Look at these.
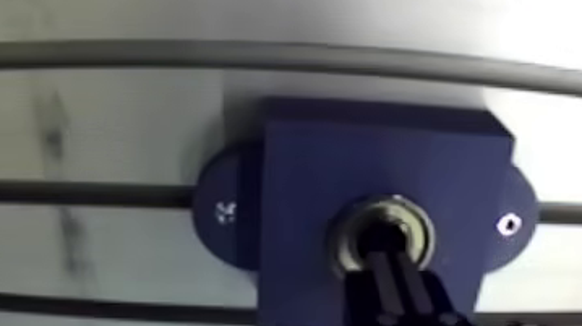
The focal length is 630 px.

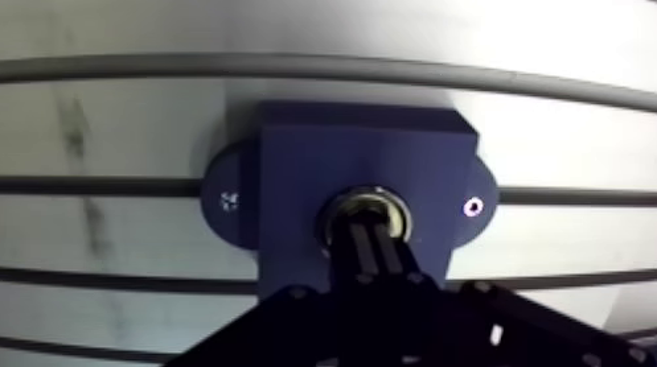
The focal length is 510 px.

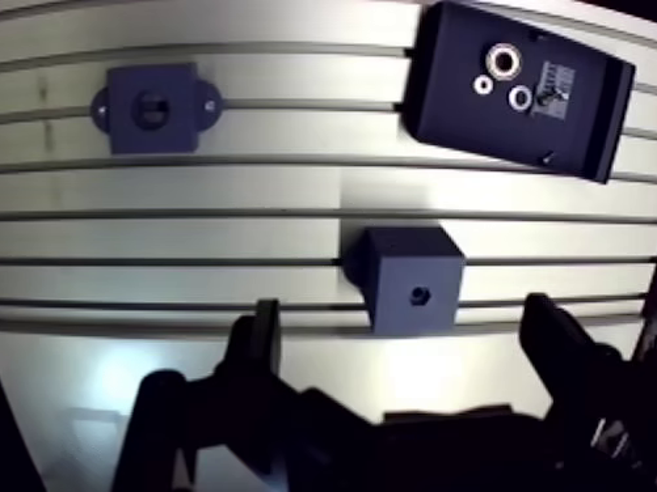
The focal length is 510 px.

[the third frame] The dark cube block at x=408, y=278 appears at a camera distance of 41.9 centimeters.
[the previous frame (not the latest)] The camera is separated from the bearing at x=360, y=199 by 17.3 centimeters.
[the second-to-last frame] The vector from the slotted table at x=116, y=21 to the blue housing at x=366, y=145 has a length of 9.7 centimeters.
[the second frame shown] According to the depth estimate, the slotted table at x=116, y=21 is 16.0 centimeters from the camera.
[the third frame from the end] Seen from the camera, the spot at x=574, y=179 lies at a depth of 21.0 centimeters.
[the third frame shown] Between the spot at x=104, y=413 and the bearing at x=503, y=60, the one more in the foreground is the bearing at x=503, y=60.
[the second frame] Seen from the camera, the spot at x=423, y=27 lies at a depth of 17.4 centimeters.
